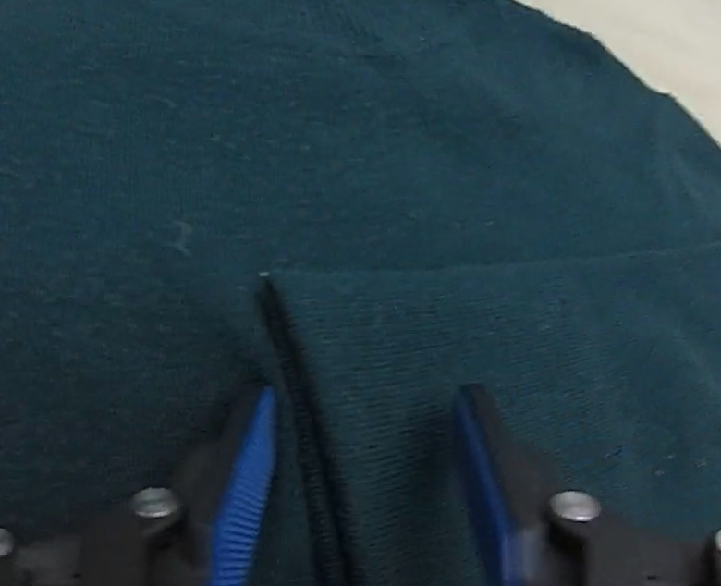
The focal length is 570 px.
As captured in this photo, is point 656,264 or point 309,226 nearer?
point 309,226

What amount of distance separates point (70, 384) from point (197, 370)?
0.090ft

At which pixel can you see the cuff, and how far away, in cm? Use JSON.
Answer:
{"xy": [311, 470], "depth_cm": 11.4}

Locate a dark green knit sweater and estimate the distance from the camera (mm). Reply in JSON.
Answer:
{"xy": [39, 185], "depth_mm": 111}

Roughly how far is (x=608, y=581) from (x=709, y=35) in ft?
1.42

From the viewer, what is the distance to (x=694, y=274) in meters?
0.20

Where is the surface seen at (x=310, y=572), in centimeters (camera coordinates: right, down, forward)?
(-1.0, 5.8, 10.6)

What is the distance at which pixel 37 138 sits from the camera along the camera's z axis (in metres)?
0.11

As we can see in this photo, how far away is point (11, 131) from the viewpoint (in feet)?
0.36

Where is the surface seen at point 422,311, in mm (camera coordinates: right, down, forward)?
(15, 5, 136)

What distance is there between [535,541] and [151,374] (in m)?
0.08

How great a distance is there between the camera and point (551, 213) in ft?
0.58

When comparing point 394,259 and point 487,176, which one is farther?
point 487,176

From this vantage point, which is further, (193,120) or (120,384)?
(193,120)

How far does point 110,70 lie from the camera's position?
0.414ft

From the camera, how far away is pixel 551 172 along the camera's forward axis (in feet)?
0.60

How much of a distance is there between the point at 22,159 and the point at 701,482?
22.2 centimetres

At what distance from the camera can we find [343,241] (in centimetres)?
14.2

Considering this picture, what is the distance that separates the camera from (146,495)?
76mm
